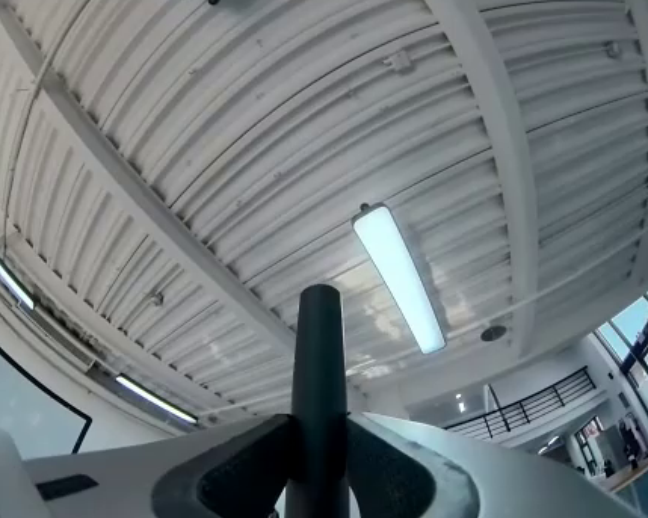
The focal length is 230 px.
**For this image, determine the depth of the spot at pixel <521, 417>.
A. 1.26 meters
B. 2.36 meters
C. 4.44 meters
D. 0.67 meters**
C

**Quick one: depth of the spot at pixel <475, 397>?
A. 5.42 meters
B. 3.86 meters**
A

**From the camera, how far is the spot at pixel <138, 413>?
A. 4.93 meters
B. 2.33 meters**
B

